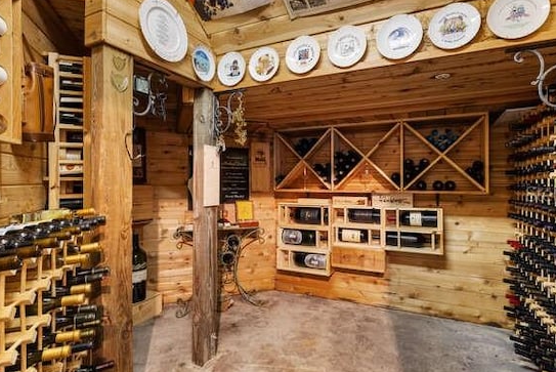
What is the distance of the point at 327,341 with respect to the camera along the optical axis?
92.4 inches

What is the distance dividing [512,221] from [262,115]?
2.71 metres

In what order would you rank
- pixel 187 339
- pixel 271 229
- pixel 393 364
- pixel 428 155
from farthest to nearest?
pixel 271 229, pixel 428 155, pixel 187 339, pixel 393 364

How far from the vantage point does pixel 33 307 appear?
0.94 meters

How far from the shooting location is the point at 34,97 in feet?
4.16

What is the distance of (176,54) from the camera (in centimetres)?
176

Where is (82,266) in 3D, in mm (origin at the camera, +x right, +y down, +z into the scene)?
(-932, 389, 1373)

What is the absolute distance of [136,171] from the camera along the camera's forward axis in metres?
2.95

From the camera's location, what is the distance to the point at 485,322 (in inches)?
103

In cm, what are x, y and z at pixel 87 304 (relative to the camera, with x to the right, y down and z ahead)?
(-88, 55, 132)

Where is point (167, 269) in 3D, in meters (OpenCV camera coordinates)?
(-1.22, 0.92, 3.14)

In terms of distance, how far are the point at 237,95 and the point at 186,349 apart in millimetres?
2087

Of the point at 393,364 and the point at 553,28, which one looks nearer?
the point at 553,28

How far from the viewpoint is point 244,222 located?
10.6ft

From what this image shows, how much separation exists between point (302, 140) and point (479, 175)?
1928 millimetres

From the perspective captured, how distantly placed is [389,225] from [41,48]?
308cm

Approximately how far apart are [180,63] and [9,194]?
1.13 metres

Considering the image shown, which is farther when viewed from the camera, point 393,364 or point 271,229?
point 271,229

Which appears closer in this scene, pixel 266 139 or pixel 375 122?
pixel 375 122

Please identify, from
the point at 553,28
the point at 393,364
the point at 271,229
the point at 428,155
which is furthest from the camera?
the point at 271,229

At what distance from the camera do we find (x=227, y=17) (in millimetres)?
1957

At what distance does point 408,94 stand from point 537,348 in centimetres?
211

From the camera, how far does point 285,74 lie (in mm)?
1879
